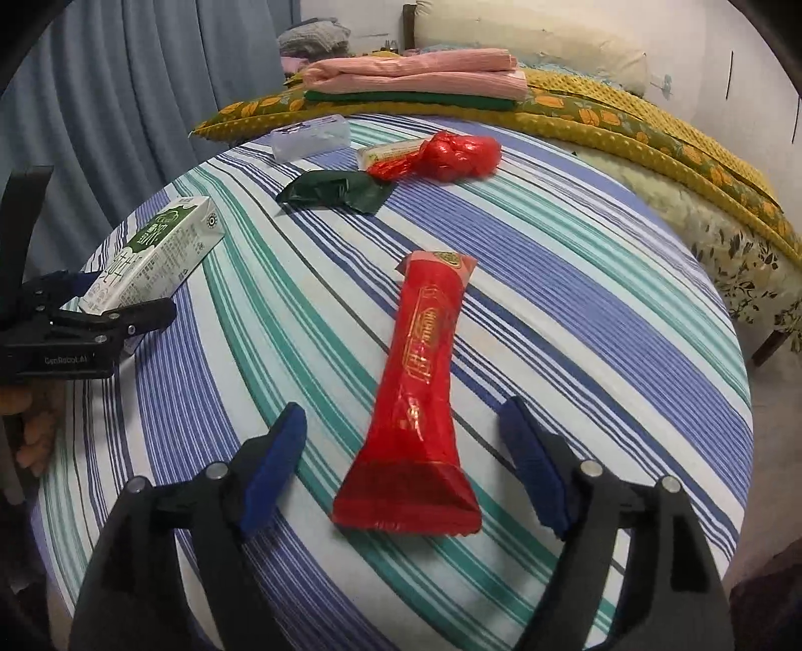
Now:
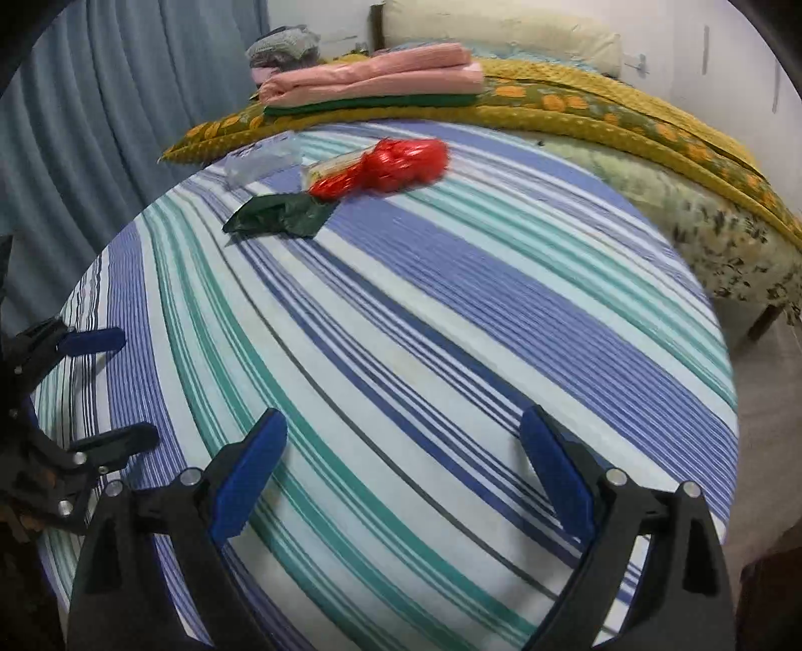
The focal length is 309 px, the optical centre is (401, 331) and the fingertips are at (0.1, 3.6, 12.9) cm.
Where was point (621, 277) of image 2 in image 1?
[655, 280]
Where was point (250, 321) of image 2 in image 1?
[312, 286]
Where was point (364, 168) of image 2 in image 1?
[424, 155]
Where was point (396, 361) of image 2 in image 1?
[472, 335]
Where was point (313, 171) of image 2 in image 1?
[369, 153]
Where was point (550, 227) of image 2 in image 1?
[593, 230]
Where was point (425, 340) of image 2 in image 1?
[497, 317]
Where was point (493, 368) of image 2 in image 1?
[560, 349]
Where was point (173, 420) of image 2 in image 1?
[218, 385]
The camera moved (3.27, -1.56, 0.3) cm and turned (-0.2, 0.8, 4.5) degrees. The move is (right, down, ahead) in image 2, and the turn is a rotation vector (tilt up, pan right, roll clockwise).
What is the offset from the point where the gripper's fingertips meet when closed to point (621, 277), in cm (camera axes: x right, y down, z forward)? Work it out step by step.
Same point in image 1: (655, 280)
Lens distortion: too large to triangulate
Depth ≈ 16.4 cm
Right of the camera ≈ 14.6 cm
Down from the camera ≈ -3.5 cm
Offset = (right, down, depth) - fingertips = (14.6, -3.5, 16.4) - (0.1, 3.6, 12.9) = (14.5, -7.1, 3.5) cm
Between the fingers? no
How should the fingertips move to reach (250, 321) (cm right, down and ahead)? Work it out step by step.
Same point in image 1: (312, 286)
Lens distortion: too large to triangulate
Depth ≈ 16.3 cm
Right of the camera ≈ -8.7 cm
Down from the camera ≈ -0.5 cm
Offset = (right, down, depth) - fingertips = (-8.7, -0.5, 16.3) - (0.1, 3.6, 12.9) = (-8.8, -4.1, 3.4) cm
Between the fingers? no
